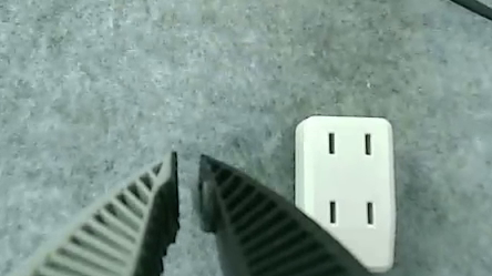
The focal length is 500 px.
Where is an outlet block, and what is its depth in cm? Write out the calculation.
Location: (345, 186)
Endpoints: (295, 193), (395, 193)
Size in pixels = 395 - 295 = 100 px
Physical size: about 3.2 cm
Distance = focal length * physical size / size in pixels = 500 * 3.2 / 100 = 16.0 cm
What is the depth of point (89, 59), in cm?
19.2
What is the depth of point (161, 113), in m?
0.188
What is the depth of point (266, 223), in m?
0.101
